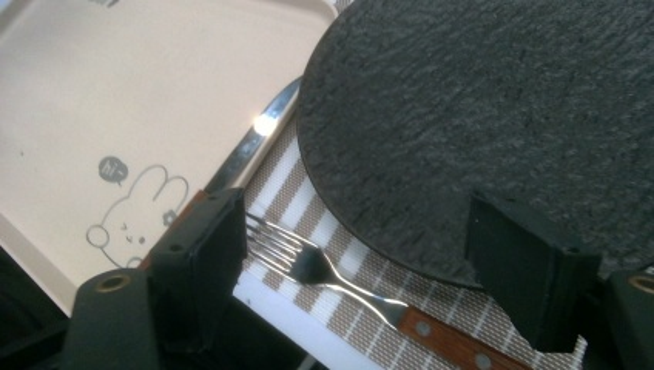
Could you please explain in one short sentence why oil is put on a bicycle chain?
Oil reduces friction and helps the chain move smoothly.
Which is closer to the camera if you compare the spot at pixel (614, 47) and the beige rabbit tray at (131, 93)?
The spot at pixel (614, 47) is the nearer one.
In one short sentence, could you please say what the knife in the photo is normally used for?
It is normally used for cutting food.
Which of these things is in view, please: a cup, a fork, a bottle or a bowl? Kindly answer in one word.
Fork
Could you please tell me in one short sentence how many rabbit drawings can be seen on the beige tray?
There is one rabbit drawing on the tray.
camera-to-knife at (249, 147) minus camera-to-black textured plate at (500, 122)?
The gap is 4.1 centimetres.
